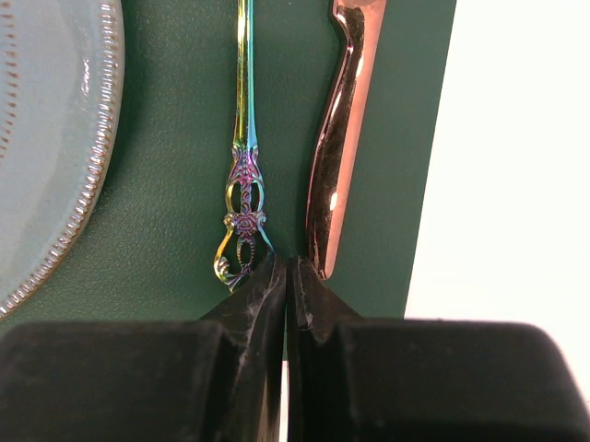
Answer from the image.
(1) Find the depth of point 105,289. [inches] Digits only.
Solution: 5.6
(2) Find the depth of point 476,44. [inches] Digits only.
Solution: 6.0
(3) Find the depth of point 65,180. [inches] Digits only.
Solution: 4.3
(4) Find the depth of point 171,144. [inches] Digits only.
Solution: 5.1
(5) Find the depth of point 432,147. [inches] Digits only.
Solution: 6.4
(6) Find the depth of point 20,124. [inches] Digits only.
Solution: 4.1
